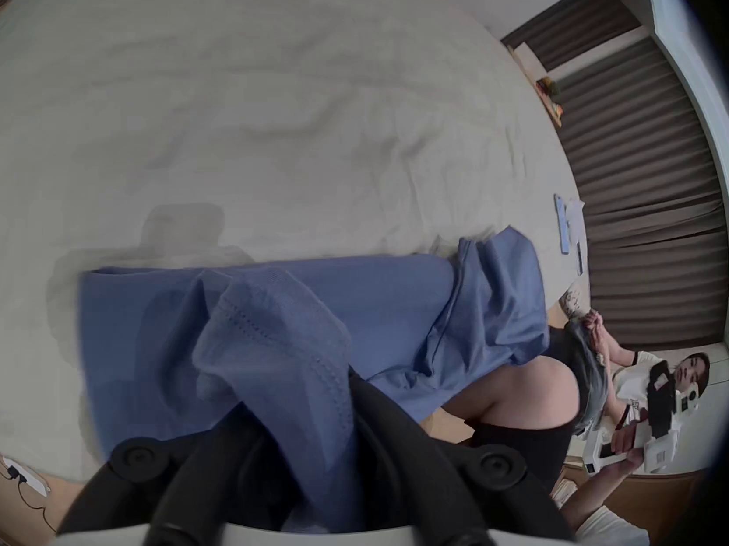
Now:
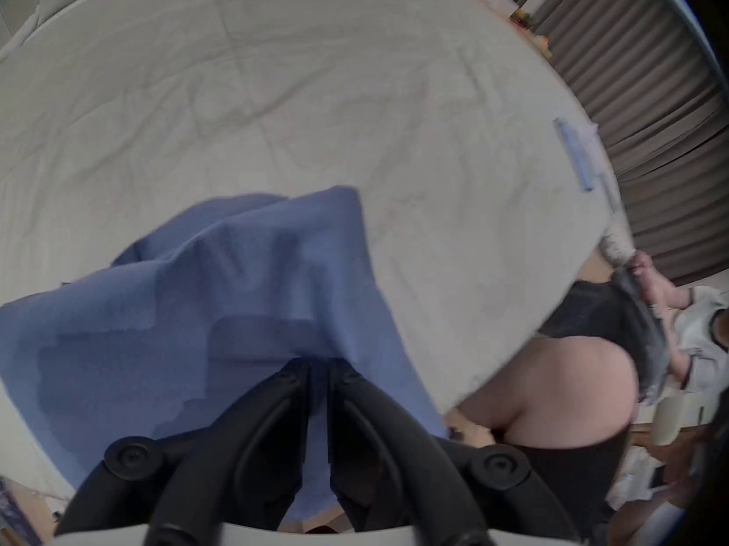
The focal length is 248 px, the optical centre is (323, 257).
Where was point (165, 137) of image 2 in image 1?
[339, 143]
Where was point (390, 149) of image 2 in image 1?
[470, 210]
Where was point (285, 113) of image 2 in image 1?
[421, 161]
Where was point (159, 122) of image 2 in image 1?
[331, 124]
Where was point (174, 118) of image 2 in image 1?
[345, 128]
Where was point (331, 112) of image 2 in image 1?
[445, 171]
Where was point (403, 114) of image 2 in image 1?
[479, 184]
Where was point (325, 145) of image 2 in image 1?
[442, 197]
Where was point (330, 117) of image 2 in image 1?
[444, 175]
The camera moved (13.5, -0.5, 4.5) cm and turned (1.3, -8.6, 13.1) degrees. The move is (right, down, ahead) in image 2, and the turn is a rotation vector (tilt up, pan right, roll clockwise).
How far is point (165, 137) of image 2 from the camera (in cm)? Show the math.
In image 1: (339, 143)
Lens distortion: too large to triangulate
Depth ~ 14.3 cm
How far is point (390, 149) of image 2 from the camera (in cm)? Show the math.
In image 1: (470, 210)
Lens distortion: too large to triangulate
Depth ~ 17.9 cm
